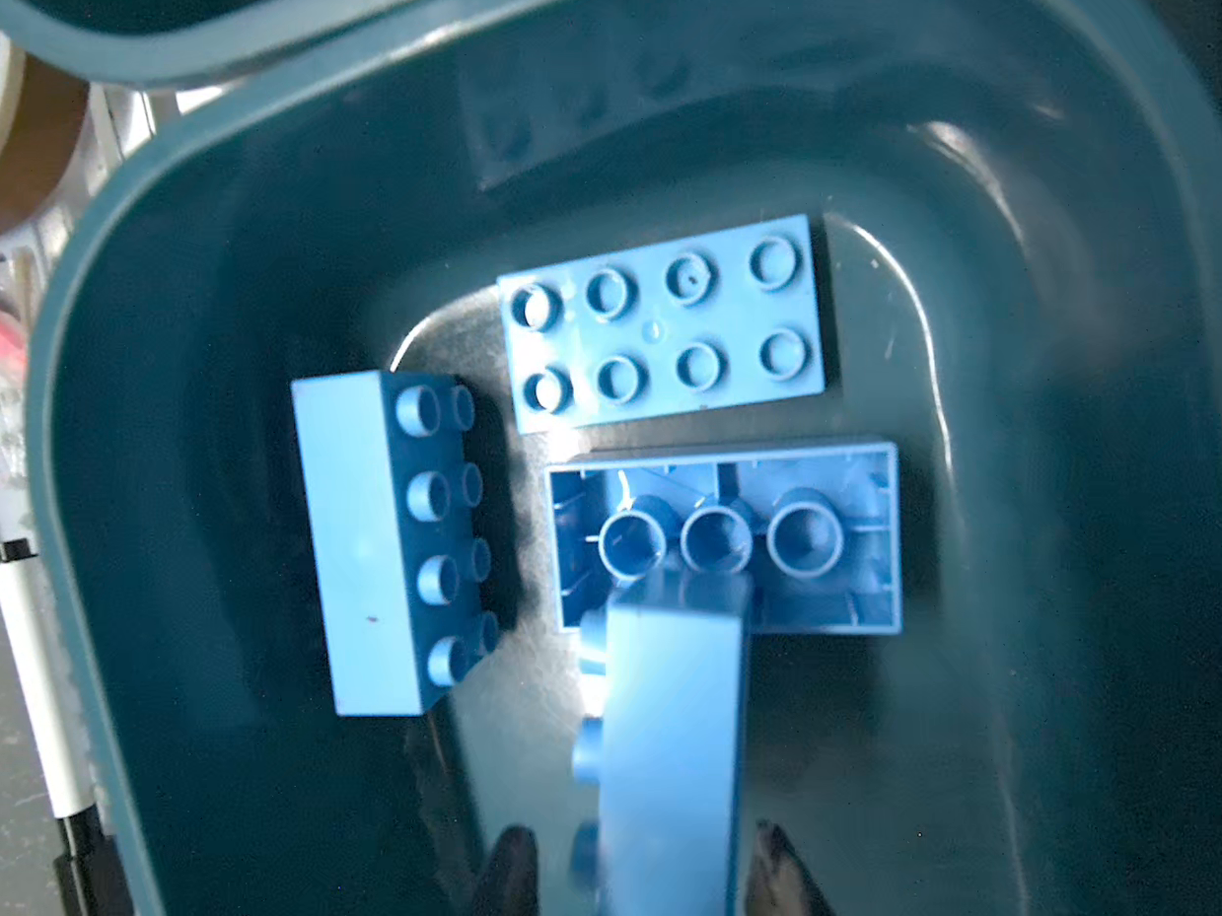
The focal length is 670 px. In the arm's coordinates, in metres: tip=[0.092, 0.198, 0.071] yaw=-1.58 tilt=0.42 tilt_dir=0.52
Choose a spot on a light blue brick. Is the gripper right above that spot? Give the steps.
Light blue brick: pixel (676, 741)
Spot straight below the gripper: (619, 860)
Error right in the image ≈ 0.008 m
Error up in the image ≈ 0.018 m
Image right, in the arm's axes = (cos(yaw), sin(yaw)) = (cos(-1.58), sin(-1.58)) = (-0.009, -1.000)
Image up, in the arm's axes = (-sin(yaw), cos(yaw)) = (1.000, -0.009)
Move = error right · image right + error up · image up = 0.008 · (-0.009, -1.000) + 0.018 · (1.000, -0.009) = (0.018, -0.008) m
New position = tip + move = (0.092, 0.198) + (0.018, -0.008) = (0.110, 0.190) m
Distance to move = √(0.018² + (-0.008)²) = 0.01970 m
Lined up (within 0.02 m)? 0.01970 < 0.02, so yes
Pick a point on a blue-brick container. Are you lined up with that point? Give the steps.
Blue-brick container: pixel (60, 495)
Spot straight below the gripper: (619, 860)
Error right in the image ≈ -0.089 m
Error up in the image ≈ 0.046 m
Image right, in the arm's axes = (cos(yaw), sin(yaw)) = (cos(-1.58), sin(-1.58)) = (-0.009, -1.000)
Image up, in the arm's axes = (-sin(yaw), cos(yaw)) = (1.000, -0.009)
Move = error right · image right + error up · image up = -0.089 · (-0.009, -1.000) + 0.046 · (1.000, -0.009) = (0.047, 0.089) m
New position = tip + move = (0.092, 0.198) + (0.047, 0.089) = (0.139, 0.287) m
Distance to move = √(0.047² + 0.089²) = 0.101 m
Lined up (within 0.02 m)? 0.101 ≥ 0.02, so no
